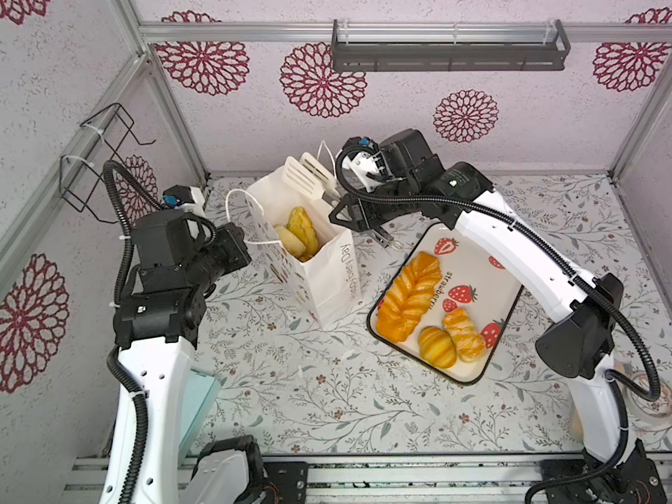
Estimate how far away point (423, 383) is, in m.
0.876
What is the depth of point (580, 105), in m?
1.125
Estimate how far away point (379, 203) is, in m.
0.685
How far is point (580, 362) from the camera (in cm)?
53.1
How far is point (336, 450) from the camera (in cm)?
80.1
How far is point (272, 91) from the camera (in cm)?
107.9
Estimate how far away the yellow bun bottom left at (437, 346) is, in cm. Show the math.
Endpoints: (421, 330), (453, 363)
Physical span ≈ 8.9 cm
Apparent span = √((453 − 421)² + (363 − 330)²) = 46 px
Focal length ≈ 440 px
Depth = focal length × physical span ÷ apparent span = 440 × 8.9 ÷ 46 = 85.1 cm
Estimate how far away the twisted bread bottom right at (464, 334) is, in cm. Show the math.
Endpoints: (452, 309), (477, 360)
Physical span ≈ 11.2 cm
Apparent span = √((477 − 452)² + (360 − 309)²) = 57 px
Depth = focal length × physical span ÷ apparent span = 440 × 11.2 ÷ 57 = 86.5 cm
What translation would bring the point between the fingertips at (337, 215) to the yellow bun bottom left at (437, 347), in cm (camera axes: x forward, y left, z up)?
9.7, -18.7, -26.3
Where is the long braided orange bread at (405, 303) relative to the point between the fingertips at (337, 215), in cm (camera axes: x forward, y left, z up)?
17.8, -12.6, -19.2
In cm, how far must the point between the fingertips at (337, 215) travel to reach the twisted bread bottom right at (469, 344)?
37.7
